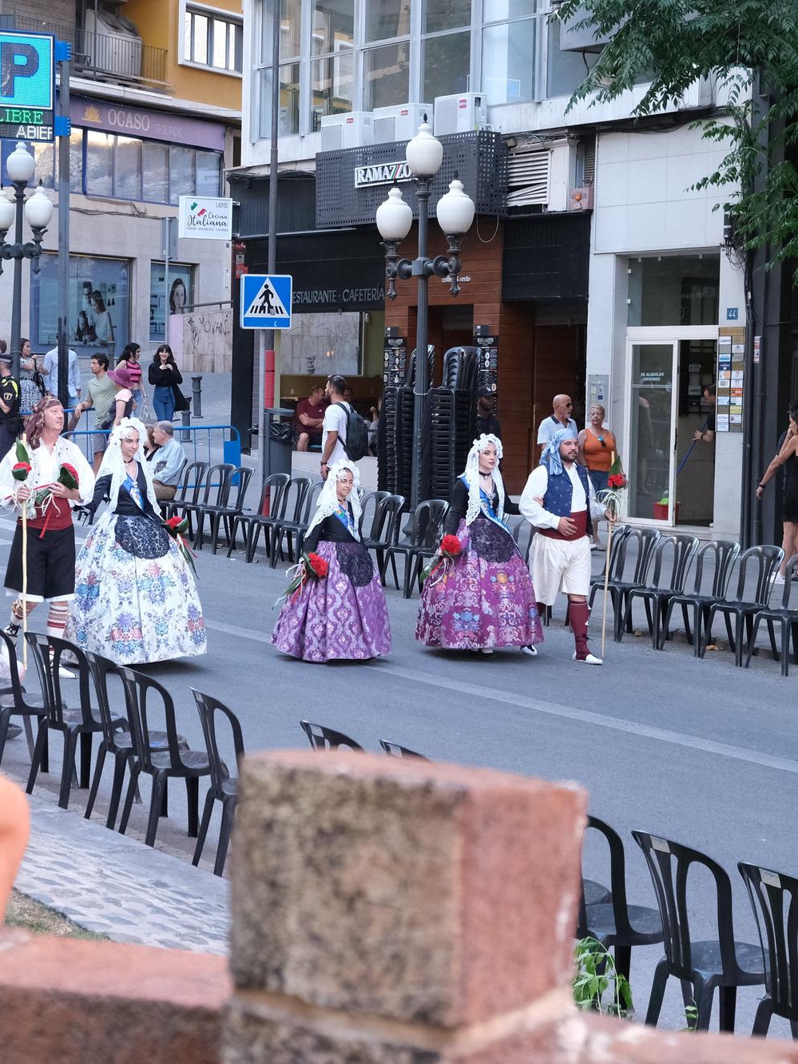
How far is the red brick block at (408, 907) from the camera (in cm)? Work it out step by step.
Endpoints: (231, 889), (579, 889)
True size ~ 37.1 cm
Size in the image = 579 - 231 = 348 px
Focal length ~ 1840 px
Distance = focal length * true size / size in the image = 1840 * 37.1 / 348 = 196.2 cm
